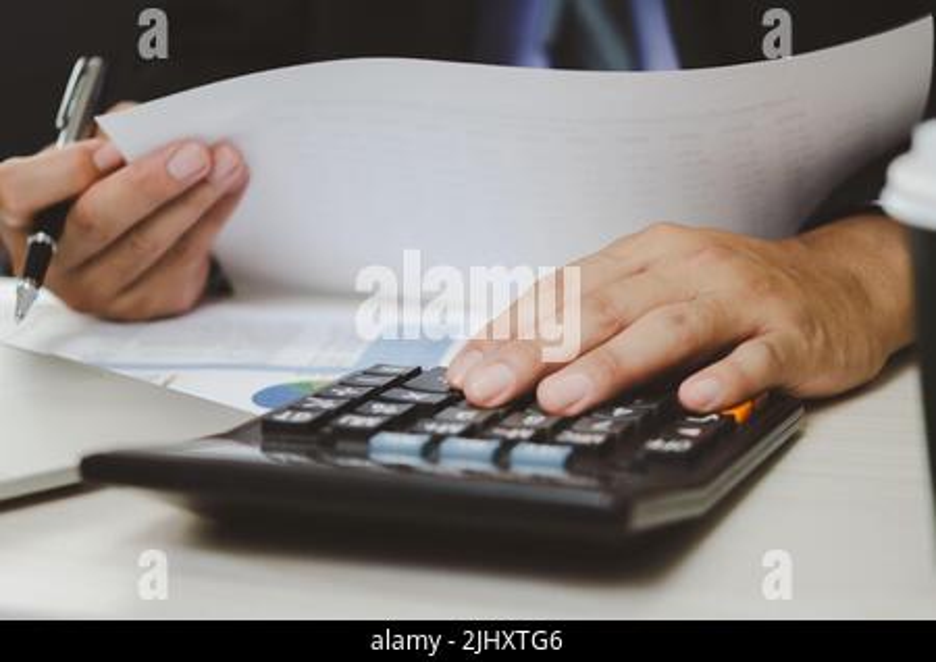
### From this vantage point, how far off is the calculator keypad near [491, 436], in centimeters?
Approximately 63.6 centimeters.

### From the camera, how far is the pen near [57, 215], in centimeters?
That's 93.3 centimeters.

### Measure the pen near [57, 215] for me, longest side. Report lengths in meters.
close to 0.131 meters

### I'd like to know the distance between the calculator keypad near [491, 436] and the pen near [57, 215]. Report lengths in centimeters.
The distance is about 36.5 centimeters.

